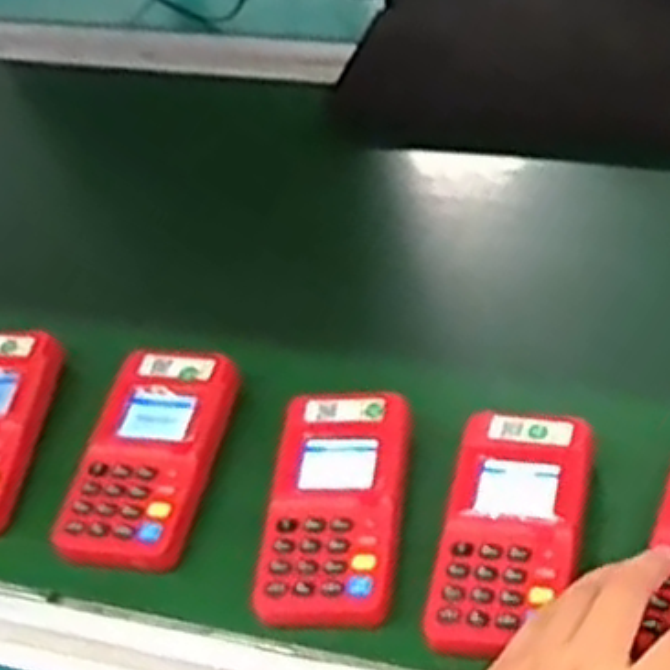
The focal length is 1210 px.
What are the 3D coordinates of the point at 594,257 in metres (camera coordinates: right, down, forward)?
(0.162, -0.049, 0.752)

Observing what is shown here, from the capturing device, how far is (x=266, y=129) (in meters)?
1.018

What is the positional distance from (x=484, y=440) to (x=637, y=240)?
23.5 cm

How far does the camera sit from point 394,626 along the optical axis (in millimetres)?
533

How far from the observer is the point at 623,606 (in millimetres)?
461

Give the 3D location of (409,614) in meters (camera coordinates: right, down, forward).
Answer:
(0.033, 0.126, 0.538)

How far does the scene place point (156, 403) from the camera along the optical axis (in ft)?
2.070

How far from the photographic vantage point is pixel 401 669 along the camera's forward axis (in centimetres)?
52.0

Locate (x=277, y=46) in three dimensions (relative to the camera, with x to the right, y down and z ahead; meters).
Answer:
(-0.037, -0.195, 0.857)

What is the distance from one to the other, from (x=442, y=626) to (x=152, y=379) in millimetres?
213

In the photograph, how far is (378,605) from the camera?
53.3cm

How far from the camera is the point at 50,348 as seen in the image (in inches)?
26.48

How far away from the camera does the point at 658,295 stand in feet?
2.432

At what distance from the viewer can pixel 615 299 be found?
750mm

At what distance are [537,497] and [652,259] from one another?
0.820 ft
